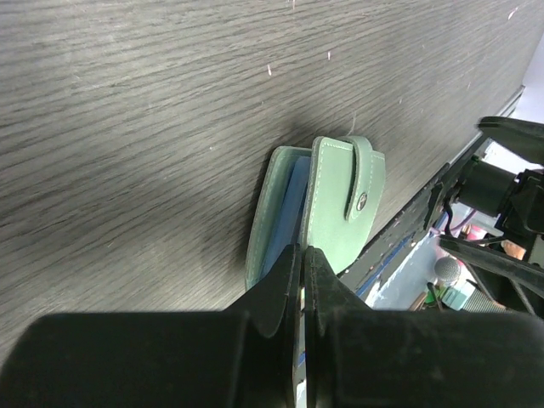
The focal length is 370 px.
### Distance from camera: which is greater, the spot at pixel (1, 121) or the spot at pixel (457, 37)? Answer in a sentence.
The spot at pixel (457, 37) is the farther one.

### Measure the straight-line distance from the spot at pixel (13, 321) to the spot at pixel (457, 37). [cm] No need to be exact. Tell me briefly.
Around 29 centimetres.

### Can you see whether the spot at pixel (19, 27) or the spot at pixel (48, 272) is farther from the camera? Answer in a sentence.
The spot at pixel (48, 272), it's more distant.

### Please tell me the depth of the spot at pixel (541, 255) as seen from the camera. [cm] No need to be exact. Answer in a sentence.
It's about 20 centimetres away.

### Estimate the true distance between the spot at pixel (541, 255) and the spot at pixel (48, 272). [cm] No need to be exact. Tell me briefly.
Just about 23 centimetres.

### Along the viewing direction, how far away is the spot at pixel (13, 321)? [cm] No need to be exact. Answer in a sentence.
That's 10 centimetres.

### Estimate the camera's range to the spot at pixel (398, 333). [cm] No need to be exact. Tell me briefly.
Somewhere near 3 centimetres.

### Say how far the spot at pixel (19, 27) is from the spot at pixel (398, 333). [cm] No need to be exact. Tell me briefly.
~8 centimetres

